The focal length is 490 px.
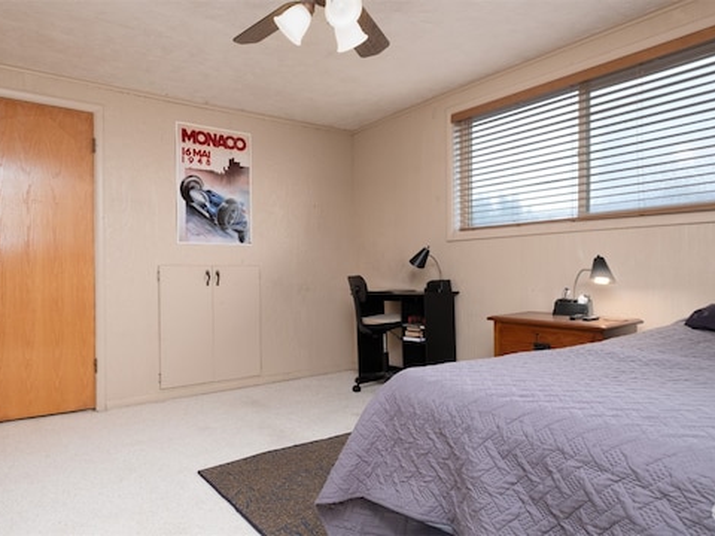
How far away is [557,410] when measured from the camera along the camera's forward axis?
3.53ft

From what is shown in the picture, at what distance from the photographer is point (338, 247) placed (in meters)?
4.93

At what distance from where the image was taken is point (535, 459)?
1013 millimetres

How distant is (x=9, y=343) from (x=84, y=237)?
87cm

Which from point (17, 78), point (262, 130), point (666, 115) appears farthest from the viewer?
point (262, 130)

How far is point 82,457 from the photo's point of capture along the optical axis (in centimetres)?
257

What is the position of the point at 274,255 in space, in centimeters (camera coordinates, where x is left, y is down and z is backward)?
(76, -12, -446)

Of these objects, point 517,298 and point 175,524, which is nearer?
point 175,524

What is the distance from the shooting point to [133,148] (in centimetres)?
373

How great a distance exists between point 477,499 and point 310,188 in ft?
12.9

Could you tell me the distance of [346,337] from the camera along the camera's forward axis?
16.3 feet

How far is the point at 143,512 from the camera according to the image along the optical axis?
1.98 metres

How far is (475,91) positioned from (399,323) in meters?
1.94

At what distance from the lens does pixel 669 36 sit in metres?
2.72

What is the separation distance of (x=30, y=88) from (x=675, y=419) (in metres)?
4.03

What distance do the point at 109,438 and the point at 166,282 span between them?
4.37 feet

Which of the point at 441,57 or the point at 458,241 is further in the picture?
the point at 458,241

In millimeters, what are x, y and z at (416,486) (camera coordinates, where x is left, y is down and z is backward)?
(-150, 563, -1269)

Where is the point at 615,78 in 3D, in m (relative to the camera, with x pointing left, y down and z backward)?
(-1.55, -1.14, -3.00)

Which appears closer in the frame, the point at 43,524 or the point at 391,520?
the point at 391,520

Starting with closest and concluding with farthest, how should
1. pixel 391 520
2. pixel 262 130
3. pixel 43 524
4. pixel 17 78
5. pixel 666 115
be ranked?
pixel 391 520 < pixel 43 524 < pixel 666 115 < pixel 17 78 < pixel 262 130

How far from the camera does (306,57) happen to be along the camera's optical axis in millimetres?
3261

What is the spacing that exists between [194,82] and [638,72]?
293 centimetres
